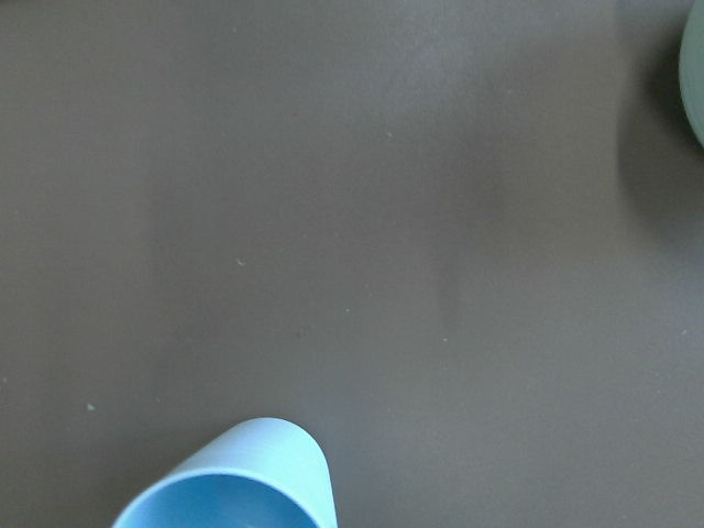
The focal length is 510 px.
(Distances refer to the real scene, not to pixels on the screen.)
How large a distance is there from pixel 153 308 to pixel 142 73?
0.111 metres

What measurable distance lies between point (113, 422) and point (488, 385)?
0.177m

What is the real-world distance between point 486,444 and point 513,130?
0.147 m

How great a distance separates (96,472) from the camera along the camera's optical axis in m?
0.240

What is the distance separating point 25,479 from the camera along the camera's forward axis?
0.240 meters

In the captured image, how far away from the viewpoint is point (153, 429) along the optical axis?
0.785 feet

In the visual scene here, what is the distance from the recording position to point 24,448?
24.0 centimetres

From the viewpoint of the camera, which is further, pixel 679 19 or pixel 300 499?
pixel 679 19

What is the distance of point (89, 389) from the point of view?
9.44 inches

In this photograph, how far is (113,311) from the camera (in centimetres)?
23.9

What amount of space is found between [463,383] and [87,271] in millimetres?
184

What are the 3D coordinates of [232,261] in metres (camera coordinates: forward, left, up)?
(0.238, 0.057, 0.001)

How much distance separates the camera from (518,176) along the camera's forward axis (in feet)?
0.773

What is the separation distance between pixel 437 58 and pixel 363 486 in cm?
20.2

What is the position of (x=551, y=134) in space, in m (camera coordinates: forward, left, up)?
(0.235, -0.092, 0.059)

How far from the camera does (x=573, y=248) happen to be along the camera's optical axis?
235 millimetres

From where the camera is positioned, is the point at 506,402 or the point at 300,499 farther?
the point at 506,402

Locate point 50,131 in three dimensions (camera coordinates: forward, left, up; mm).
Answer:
(239, 143, 62)

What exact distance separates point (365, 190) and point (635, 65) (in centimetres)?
13.7

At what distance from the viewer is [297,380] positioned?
238 millimetres
